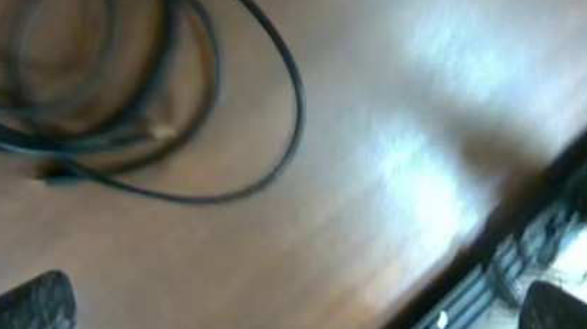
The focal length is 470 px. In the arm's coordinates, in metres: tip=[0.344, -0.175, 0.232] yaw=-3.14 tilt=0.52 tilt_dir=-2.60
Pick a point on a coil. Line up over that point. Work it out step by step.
Coil: pixel (63, 65)
Spot straight below the gripper: (145, 118)
Error right in the picture ~ -0.046 m
Error up in the picture ~ 0.037 m
Picture right, in the arm's axes = (cos(yaw), sin(yaw)) = (cos(-3.14), sin(-3.14)) = (-1.000, -0.002)
Picture up, in the arm's axes = (-sin(yaw), cos(yaw)) = (0.002, -1.000)
Move = error right * picture right + error up * picture up = -0.046 * (-1.000, -0.002) + 0.037 * (0.002, -1.000) = (0.046, -0.037) m
Goal = tip + move = (0.344, -0.175) + (0.046, -0.037) = (0.390, -0.212) m
Distance to move = sqrt(0.046**2 + (-0.037)**2) = 0.059 m
Lined up already (within 0.02 m)? 0.059 >= 0.02, so no
